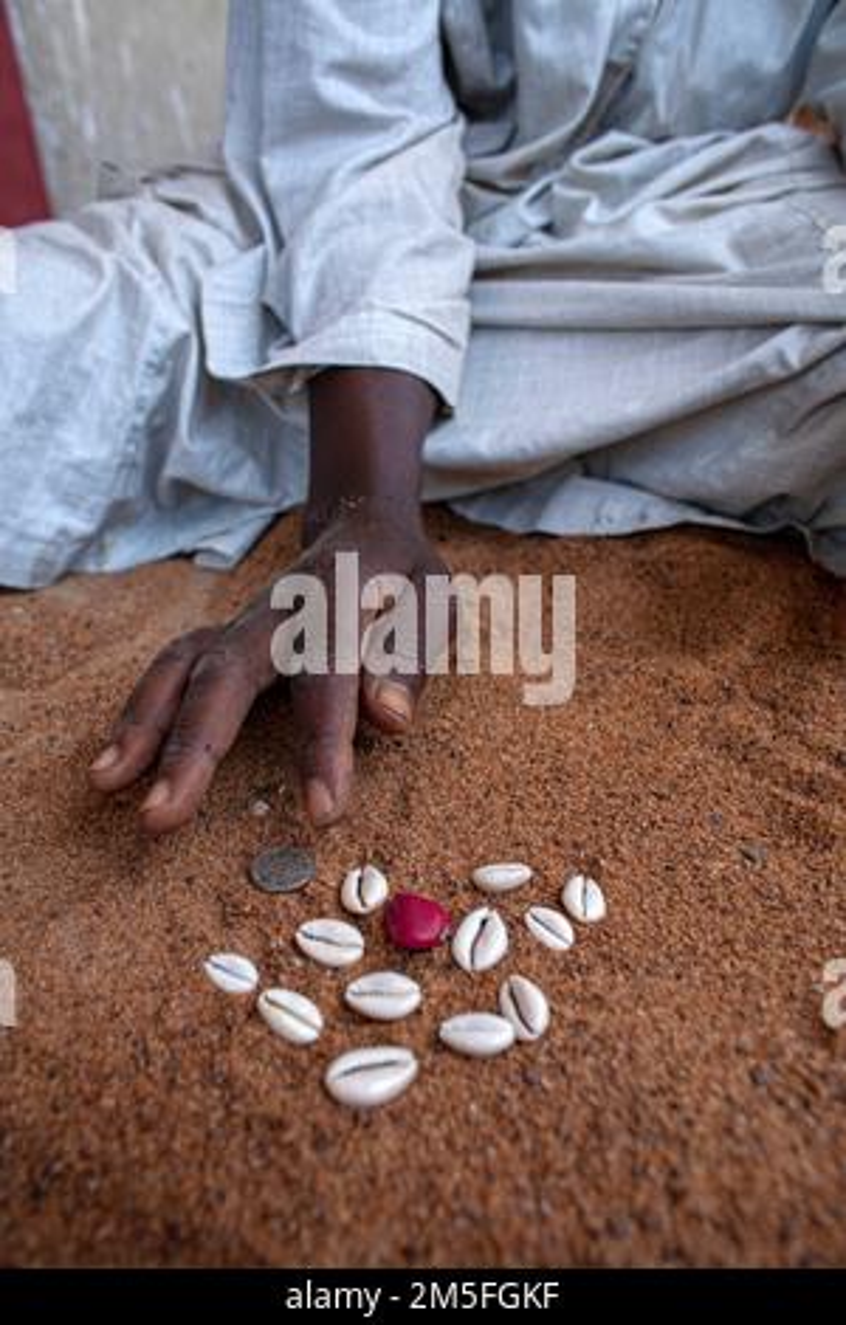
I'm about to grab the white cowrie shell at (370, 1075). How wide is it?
1.4 cm
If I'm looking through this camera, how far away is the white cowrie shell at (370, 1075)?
35.0 cm
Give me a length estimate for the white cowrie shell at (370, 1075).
2.2 cm
